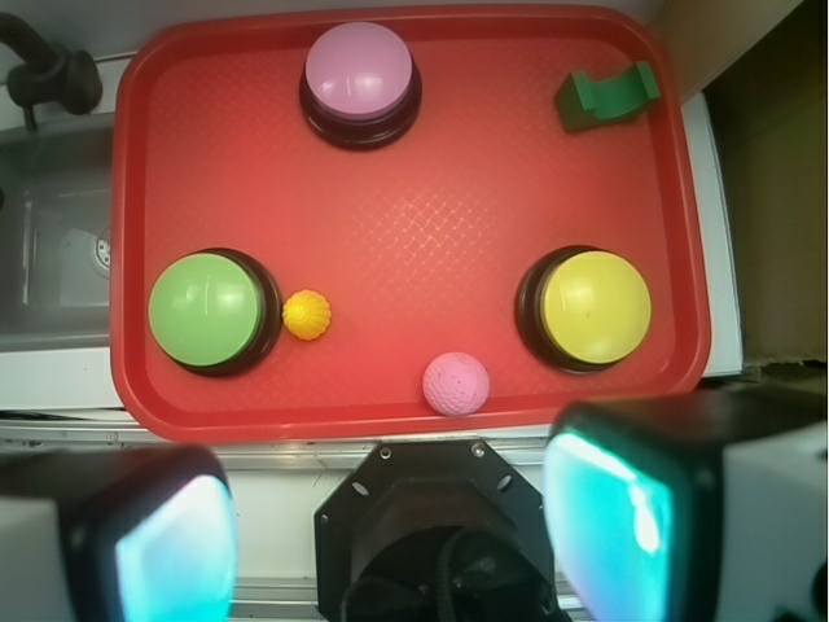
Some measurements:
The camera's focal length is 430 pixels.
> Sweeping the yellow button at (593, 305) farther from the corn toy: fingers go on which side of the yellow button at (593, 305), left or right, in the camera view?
left
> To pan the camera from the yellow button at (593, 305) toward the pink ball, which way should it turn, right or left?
left
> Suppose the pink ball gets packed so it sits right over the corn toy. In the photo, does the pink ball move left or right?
left
